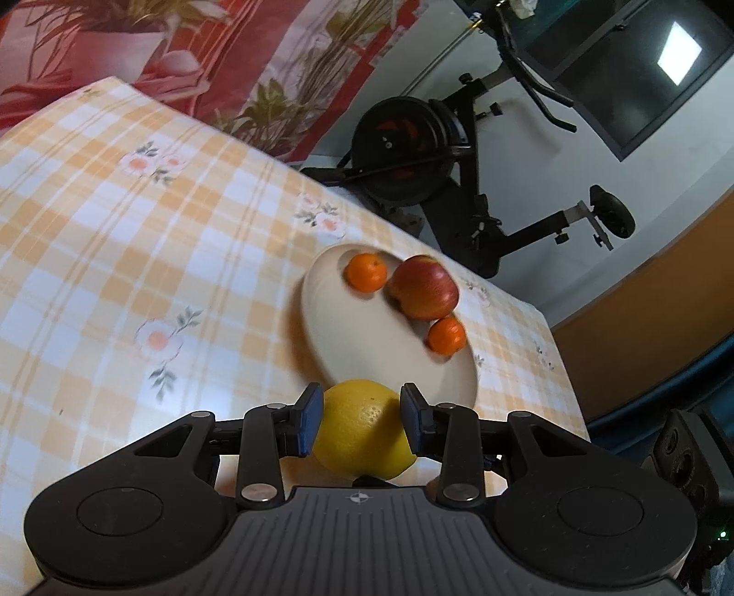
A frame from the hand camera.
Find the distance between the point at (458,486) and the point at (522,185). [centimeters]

151.0cm

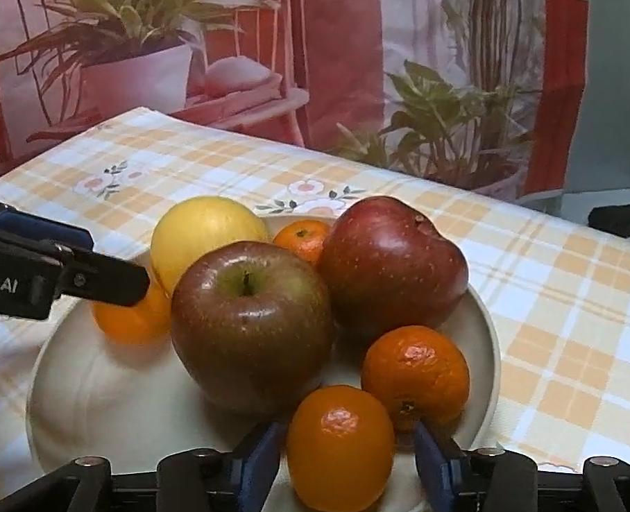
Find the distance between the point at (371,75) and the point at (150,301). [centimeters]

57.3cm

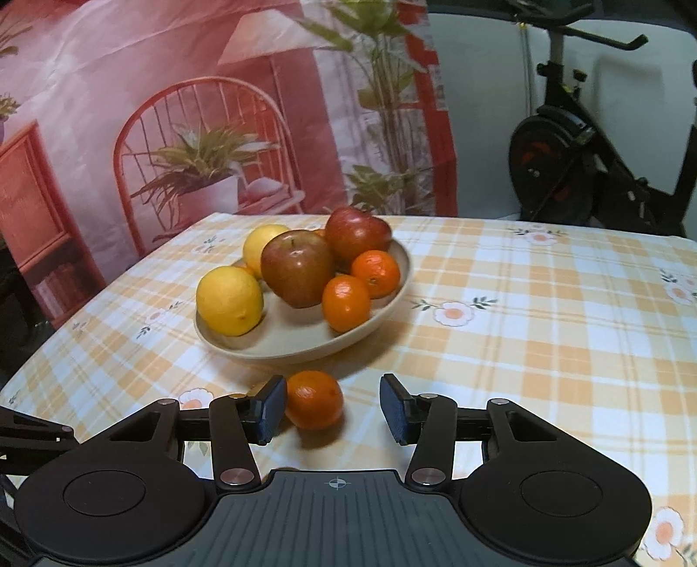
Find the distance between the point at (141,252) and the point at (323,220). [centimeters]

47.4cm

